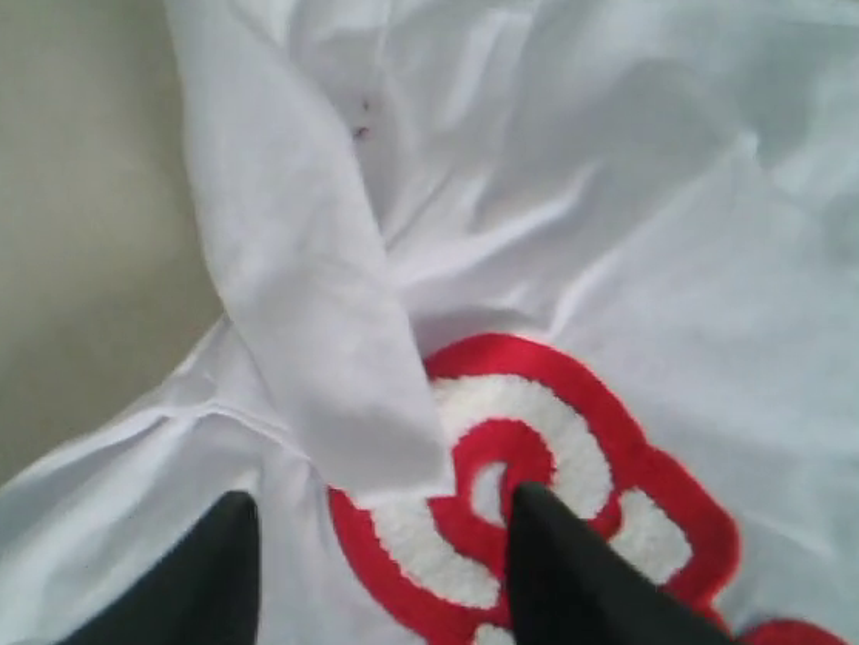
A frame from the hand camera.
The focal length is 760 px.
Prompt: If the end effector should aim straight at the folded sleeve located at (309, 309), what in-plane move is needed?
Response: 22 millimetres to the left / 1 millimetre up

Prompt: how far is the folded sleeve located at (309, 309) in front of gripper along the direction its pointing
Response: 118 millimetres

